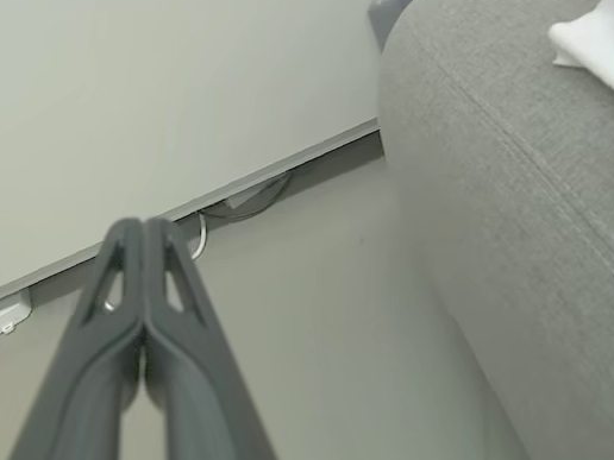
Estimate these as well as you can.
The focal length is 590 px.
For the surface at (359, 336) versus the surface at (123, 190), closer to the camera is the surface at (359, 336).
From the lens, the surface at (230, 151) is about 800 millimeters away.
The distance between the lens and the surface at (389, 140) is 507 millimeters.
Along the camera's viewing axis, the surface at (333, 124) is 818 millimeters out.
The distance separating the surface at (333, 124) and the surface at (389, 140) is roughly 320 millimeters.
Between the surface at (149, 82) and the surface at (350, 161), the one closer to the camera is the surface at (149, 82).
The Euclidean distance from the surface at (230, 151) to the surface at (123, 190) measures 161 millimeters.
